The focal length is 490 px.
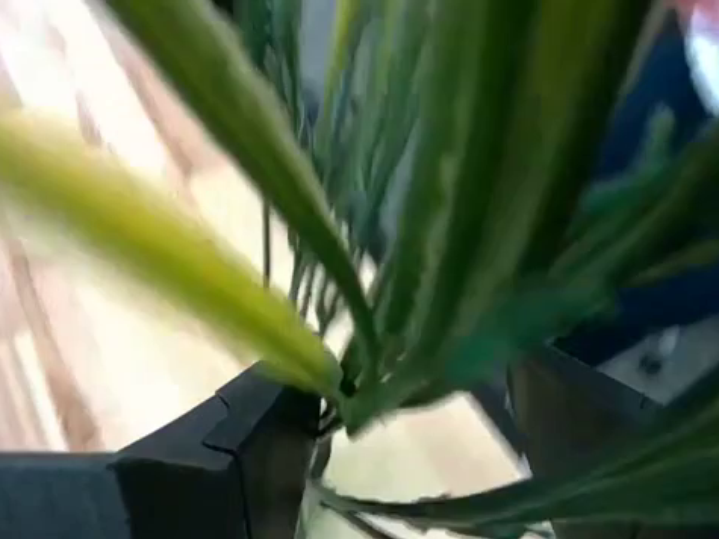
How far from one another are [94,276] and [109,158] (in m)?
0.12

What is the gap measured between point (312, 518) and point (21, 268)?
25.8cm

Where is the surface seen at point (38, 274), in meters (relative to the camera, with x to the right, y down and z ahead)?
(-0.220, 0.004, 0.342)

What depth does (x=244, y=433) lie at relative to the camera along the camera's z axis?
6.3 centimetres

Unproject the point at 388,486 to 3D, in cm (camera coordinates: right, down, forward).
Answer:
(1.8, 13.4, 30.1)

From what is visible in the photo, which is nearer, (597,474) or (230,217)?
(597,474)

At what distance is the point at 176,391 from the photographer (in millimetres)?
312

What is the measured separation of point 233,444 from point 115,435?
0.27m

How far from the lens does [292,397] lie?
8.0 centimetres

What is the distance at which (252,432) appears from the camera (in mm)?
64

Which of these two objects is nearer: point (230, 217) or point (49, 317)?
point (49, 317)

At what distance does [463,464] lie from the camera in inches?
12.52

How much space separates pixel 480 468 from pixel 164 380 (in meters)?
0.21

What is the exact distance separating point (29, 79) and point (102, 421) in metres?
0.34

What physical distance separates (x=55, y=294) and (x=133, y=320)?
0.06 metres

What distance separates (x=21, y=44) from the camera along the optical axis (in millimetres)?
484

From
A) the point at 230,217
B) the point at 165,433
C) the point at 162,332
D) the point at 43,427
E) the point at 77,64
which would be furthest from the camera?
the point at 77,64

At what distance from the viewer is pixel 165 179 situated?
1.364 ft

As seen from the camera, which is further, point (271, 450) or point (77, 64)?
point (77, 64)

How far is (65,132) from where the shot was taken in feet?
1.40

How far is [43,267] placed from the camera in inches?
13.61

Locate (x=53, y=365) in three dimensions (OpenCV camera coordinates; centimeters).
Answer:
(-18.9, 6.0, 30.7)

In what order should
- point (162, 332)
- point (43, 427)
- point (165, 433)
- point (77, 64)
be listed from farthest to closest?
1. point (77, 64)
2. point (162, 332)
3. point (43, 427)
4. point (165, 433)
